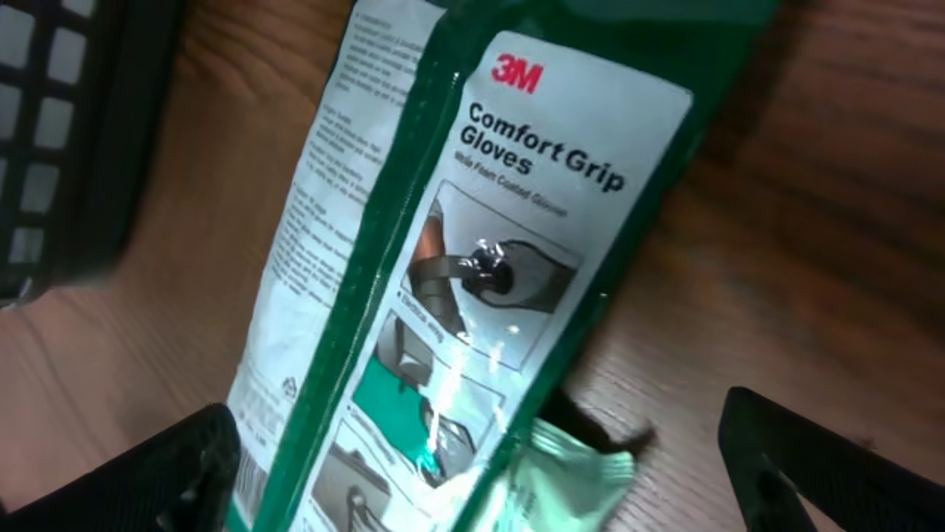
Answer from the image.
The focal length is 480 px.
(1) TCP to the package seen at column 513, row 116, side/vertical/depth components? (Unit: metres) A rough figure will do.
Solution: 0.01 right; 0.05 up; 0.07 forward
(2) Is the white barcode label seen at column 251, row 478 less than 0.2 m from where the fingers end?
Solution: Yes
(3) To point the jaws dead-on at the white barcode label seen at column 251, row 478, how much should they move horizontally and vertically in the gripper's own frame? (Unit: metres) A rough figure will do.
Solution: 0.10 left; 0.10 down
